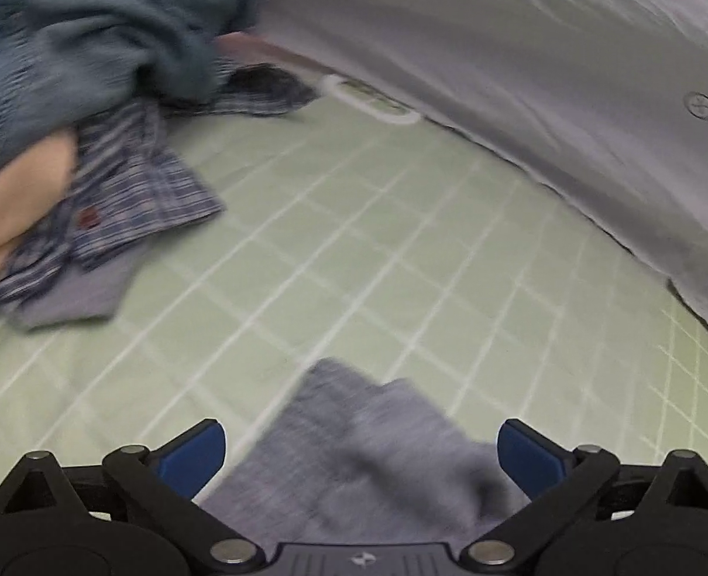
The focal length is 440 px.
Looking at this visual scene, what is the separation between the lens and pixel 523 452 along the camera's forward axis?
11.6 centimetres

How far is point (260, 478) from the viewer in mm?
167

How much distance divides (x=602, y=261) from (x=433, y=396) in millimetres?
216

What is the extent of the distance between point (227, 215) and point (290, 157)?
74mm

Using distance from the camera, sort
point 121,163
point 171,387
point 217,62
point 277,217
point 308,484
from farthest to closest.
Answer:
point 217,62, point 277,217, point 121,163, point 171,387, point 308,484

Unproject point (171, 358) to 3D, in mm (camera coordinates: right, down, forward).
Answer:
(-92, 34, 204)

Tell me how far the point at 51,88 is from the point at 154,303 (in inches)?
5.27

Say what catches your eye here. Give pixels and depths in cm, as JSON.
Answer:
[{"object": "white cloth wall", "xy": [568, 41], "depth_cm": 27.4}, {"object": "teal blue towel-like cloth", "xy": [47, 30], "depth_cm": 16.9}, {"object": "pale green checked sheet", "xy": [363, 258], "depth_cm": 26.8}, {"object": "blue striped shirt", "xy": [141, 188], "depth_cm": 22.4}]

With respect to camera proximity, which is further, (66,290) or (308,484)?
(66,290)

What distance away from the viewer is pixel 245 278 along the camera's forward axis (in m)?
0.241

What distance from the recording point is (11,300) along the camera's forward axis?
7.23 inches

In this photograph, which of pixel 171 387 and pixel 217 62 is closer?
pixel 171 387

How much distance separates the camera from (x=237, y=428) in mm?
193

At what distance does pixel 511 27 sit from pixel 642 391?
0.978 ft

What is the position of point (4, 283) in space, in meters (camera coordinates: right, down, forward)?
(-0.190, -0.007, 0.182)

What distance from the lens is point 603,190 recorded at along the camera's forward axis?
334 mm

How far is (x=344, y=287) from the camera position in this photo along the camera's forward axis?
9.91 inches

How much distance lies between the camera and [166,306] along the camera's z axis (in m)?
0.220
